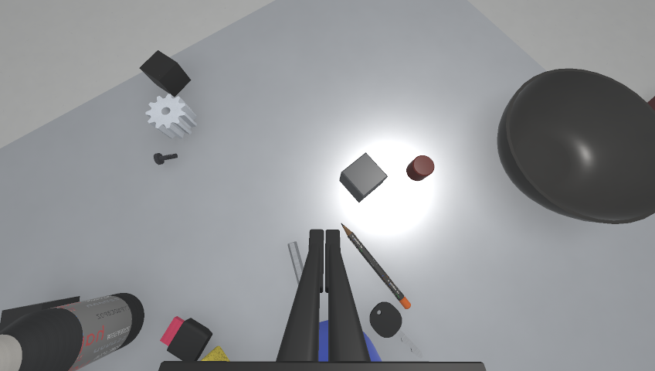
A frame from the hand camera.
[request] Tell the distance of the fingers tips to the bottle.
A. 186 mm
B. 86 mm
C. 39 mm
[reply] A
[request] How far to the left or right of where the gripper is pointing is the cylinder?
A. 94 mm right
B. 94 mm left
[reply] A
[request] distance from camera to the pencil?
A. 107 mm
B. 156 mm
C. 228 mm
D. 73 mm
[reply] C
[request] Before grasping the block @ <362, 177>, does the gripper need to go left?
A. No
B. Yes
[reply] A
[request] Does reaching the driver bit mean moving the hand left or right?
A. left
B. right
[reply] A
